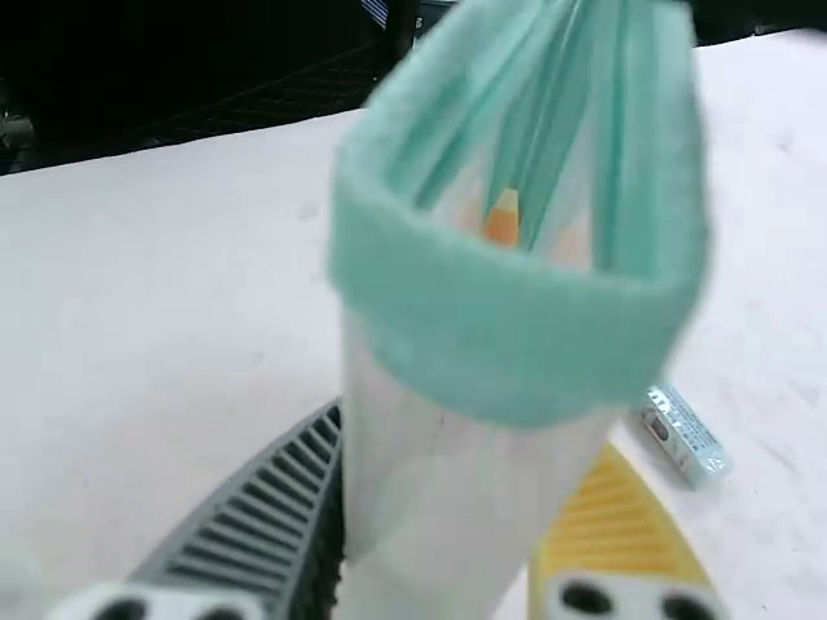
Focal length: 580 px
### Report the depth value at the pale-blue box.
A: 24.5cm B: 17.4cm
A: 24.5cm

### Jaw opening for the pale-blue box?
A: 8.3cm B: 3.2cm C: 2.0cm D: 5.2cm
C: 2.0cm

